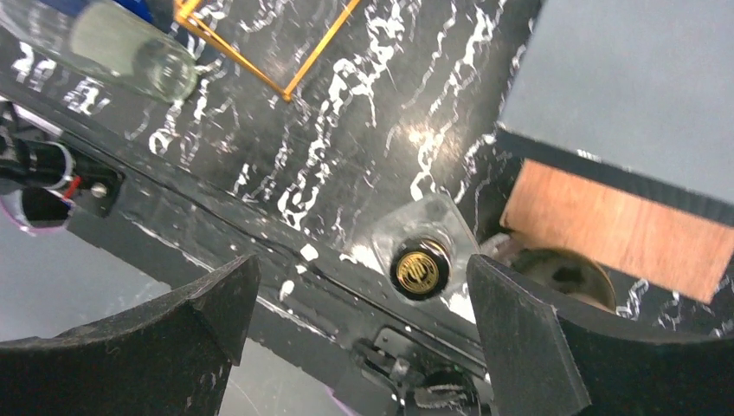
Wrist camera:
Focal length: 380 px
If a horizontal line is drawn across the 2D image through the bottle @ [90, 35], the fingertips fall below it.
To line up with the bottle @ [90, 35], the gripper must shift left.
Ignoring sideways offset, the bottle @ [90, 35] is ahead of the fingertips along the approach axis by 31.9 cm.
